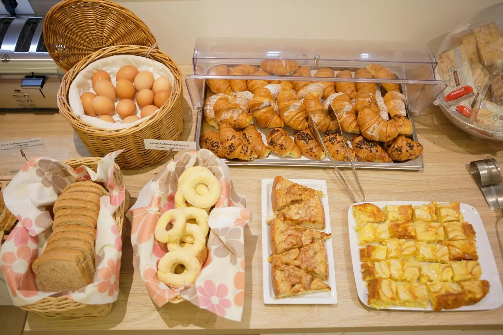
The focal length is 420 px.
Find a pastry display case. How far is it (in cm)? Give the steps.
Position in the image: (299, 89)
Opposite edges: (190, 93), (431, 99)
Size in the image = √((431 − 190)² + (99 − 93)²) = 241 px
True size ≈ 59.8 cm
Depth = focal length × true size / size in the image = 420 × 59.8 / 241 = 104.2 cm
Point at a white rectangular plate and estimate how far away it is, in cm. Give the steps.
Position in the image: (268, 251)
Opposite edges: (290, 179), (303, 304)
Size in the image = √((303 − 290)² + (304 − 179)²) = 126 px
True size ≈ 25.8 cm
Depth = focal length × true size / size in the image = 420 × 25.8 / 126 = 86.0 cm
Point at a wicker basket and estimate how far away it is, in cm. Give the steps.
Position in the image: (64, 302)
Opposite edges: (66, 318), (115, 165)
Size in the image = √((115 − 66)² + (318 − 165)²) = 161 px
True size ≈ 29.1 cm
Depth = focal length × true size / size in the image = 420 × 29.1 / 161 = 75.9 cm
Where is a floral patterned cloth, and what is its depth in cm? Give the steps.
Position in the image: (220, 242)
Opposite edges: (170, 163), (219, 315)
Size in the image = √((219 − 170)² + (315 − 163)²) = 160 px
True size ≈ 30.4 cm
Depth = focal length × true size / size in the image = 420 × 30.4 / 160 = 79.8 cm
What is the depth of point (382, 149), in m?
1.021
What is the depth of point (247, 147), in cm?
96.9
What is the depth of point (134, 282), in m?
0.852
